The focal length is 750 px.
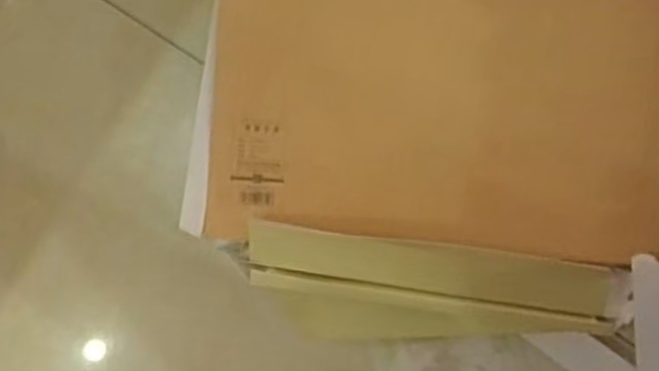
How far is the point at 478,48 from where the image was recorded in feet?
1.53

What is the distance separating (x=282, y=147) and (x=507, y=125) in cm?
14.2

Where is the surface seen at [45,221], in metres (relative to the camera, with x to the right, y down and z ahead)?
(-0.205, 0.024, 0.571)

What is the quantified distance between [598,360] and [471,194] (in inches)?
5.26

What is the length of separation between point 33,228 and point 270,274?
0.20 m

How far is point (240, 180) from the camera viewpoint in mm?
475

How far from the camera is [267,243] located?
47.7 cm

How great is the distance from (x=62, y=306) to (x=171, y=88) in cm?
17.7

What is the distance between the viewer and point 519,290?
452 millimetres

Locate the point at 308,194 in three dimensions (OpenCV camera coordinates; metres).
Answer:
(-0.011, 0.004, 0.477)

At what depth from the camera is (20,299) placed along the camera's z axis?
575 mm

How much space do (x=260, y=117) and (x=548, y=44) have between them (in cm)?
18.7

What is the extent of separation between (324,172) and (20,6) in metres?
0.27

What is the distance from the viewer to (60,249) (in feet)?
1.87

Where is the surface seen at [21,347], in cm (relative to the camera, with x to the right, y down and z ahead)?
(-22.1, 11.6, 57.5)

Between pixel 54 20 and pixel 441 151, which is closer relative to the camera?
pixel 441 151

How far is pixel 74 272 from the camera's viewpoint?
0.57 m

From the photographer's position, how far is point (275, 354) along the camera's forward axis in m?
0.54

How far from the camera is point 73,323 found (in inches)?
22.37
